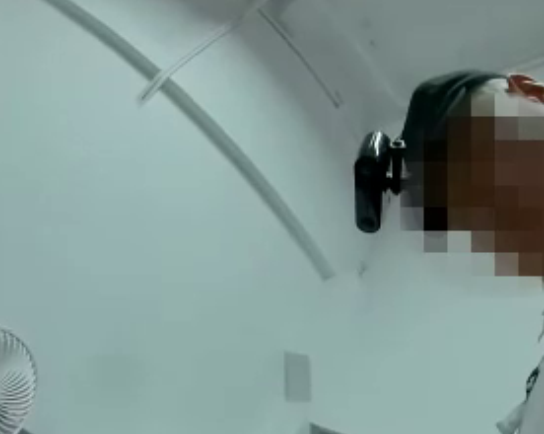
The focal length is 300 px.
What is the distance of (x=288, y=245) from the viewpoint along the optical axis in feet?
5.111

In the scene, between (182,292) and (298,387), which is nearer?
(182,292)

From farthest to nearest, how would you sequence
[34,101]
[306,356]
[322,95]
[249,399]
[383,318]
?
1. [322,95]
2. [383,318]
3. [306,356]
4. [249,399]
5. [34,101]

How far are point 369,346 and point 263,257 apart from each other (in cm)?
67.1

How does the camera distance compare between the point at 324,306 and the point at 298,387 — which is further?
the point at 324,306

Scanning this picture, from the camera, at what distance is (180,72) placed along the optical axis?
4.325 feet

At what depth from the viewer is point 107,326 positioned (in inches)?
32.77

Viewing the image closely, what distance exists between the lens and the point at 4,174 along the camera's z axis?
73.4cm

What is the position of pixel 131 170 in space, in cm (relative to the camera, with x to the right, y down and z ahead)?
(-49.4, -19.6, 106.2)

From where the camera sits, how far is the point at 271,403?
126.6 centimetres

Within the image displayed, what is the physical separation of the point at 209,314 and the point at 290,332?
0.484m

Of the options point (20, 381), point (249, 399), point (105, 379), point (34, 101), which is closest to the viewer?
point (20, 381)

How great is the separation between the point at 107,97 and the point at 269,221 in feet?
2.888

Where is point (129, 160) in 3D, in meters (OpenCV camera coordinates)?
(-0.502, -0.235, 1.068)

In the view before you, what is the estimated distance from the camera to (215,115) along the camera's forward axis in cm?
137.8

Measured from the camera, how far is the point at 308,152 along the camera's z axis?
1.783 m

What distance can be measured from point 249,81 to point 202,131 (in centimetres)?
44.4

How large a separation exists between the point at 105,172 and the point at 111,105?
0.979ft

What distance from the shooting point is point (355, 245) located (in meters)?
1.908

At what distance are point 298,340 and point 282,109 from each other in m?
1.183

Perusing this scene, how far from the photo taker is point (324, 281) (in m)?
1.711

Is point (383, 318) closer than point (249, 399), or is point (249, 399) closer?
point (249, 399)

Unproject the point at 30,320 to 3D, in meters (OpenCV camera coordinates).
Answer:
(-0.705, 0.278, 0.658)
